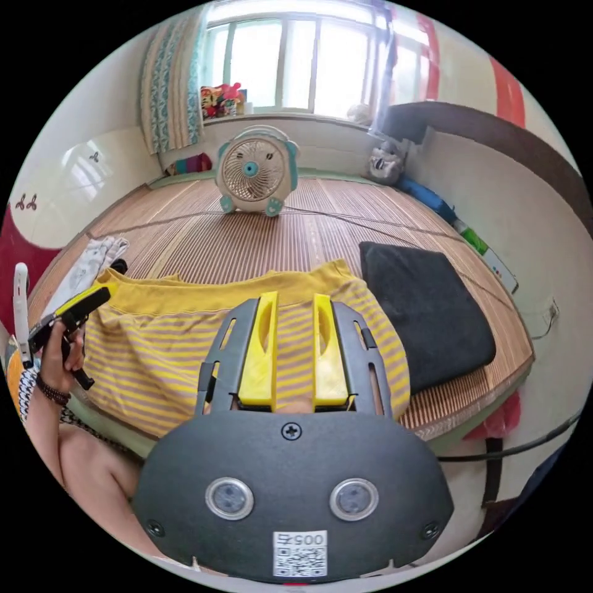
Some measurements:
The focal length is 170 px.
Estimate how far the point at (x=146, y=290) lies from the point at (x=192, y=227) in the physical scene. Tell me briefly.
About 16.0 in.
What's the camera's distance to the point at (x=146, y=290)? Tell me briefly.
Around 15.8 in.
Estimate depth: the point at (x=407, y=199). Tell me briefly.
Close to 48.4 in.
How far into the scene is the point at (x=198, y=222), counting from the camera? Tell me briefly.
About 27.3 in from the camera.
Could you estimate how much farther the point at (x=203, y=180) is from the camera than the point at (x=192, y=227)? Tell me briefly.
by 23.5 in
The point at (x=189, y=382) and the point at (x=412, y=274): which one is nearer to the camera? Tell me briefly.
The point at (x=189, y=382), it seems.
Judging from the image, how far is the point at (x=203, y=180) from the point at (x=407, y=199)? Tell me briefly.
Around 75.1 in.
